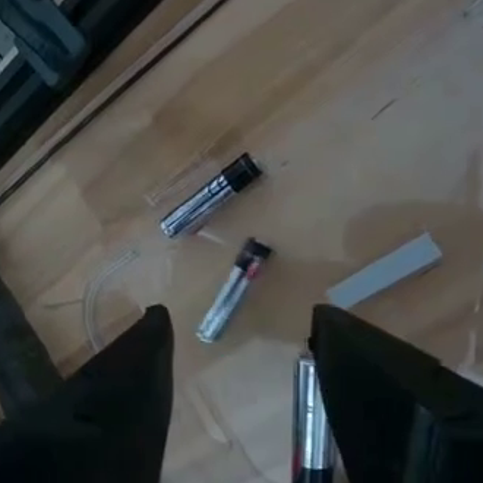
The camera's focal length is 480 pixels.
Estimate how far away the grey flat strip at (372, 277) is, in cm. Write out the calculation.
Actual size ≈ 4.0 cm
Edge pixels: (327, 300), (437, 245)
Size in pixels = √((437 − 327)² + (300 − 245)²) = 123 px
Depth = focal length × actual size ÷ size in pixels = 480 × 4.0 ÷ 123 = 15.6 cm
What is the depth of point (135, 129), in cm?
19.8
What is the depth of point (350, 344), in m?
0.083
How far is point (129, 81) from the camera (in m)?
0.199
